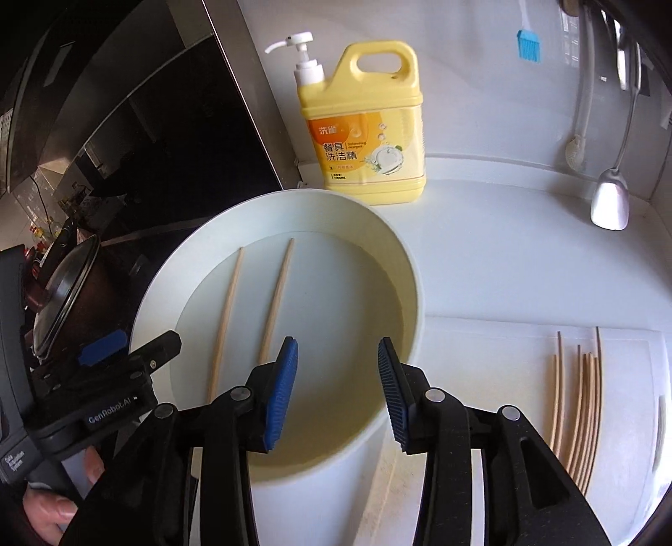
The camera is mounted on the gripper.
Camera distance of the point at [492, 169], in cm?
Its depth is about 32 cm.

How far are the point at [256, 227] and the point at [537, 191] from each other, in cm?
Just about 43 cm.

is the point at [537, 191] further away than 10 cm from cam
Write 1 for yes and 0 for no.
1

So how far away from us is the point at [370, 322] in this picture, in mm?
Roughly 227 mm from the viewpoint.

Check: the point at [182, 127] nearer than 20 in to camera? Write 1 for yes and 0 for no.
1

